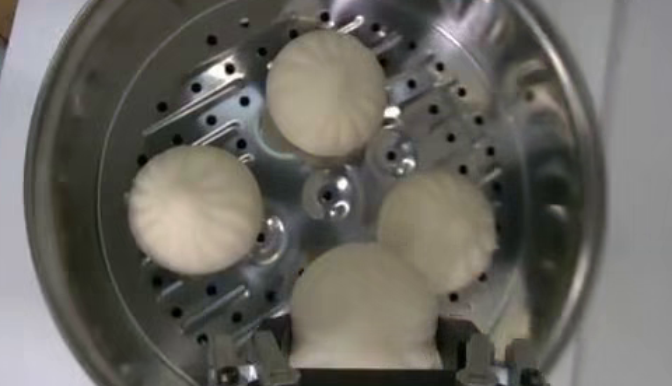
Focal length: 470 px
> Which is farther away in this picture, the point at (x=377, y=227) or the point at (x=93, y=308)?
The point at (x=377, y=227)
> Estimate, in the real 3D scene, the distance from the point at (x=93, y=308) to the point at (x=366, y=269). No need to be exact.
Roughly 14 cm
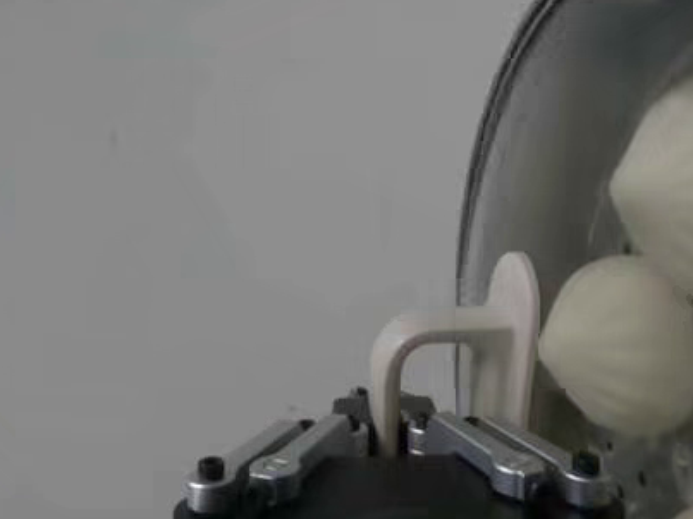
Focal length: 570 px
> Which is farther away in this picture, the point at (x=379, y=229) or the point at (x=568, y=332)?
The point at (x=379, y=229)
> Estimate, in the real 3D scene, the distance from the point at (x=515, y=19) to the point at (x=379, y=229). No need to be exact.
Roughly 20 cm
